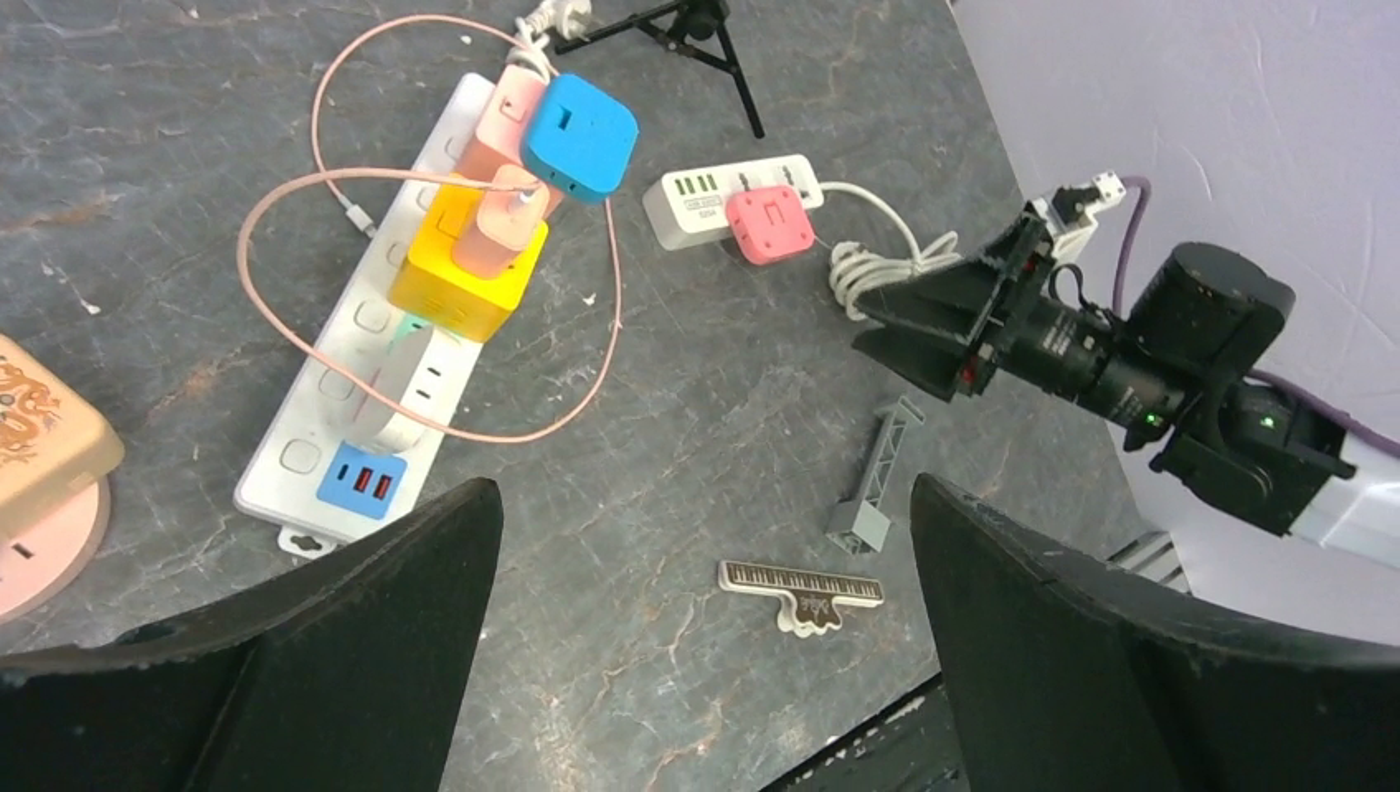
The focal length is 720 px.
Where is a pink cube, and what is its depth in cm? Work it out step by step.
Position in the image: (765, 213)
Endpoints: (757, 189), (782, 257)
Size in the image = sqrt((782 - 757)^2 + (257 - 189)^2) = 72 px
Real size: about 5.6 cm
Depth = focal length * real size / size in the image = 720 * 5.6 / 72 = 56.0 cm
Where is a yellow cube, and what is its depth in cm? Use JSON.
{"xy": [469, 304], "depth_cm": 37.1}
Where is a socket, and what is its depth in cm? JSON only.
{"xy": [289, 466], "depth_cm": 34.8}
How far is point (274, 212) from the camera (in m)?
0.403
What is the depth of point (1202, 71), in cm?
71.9
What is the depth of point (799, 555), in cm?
53.9
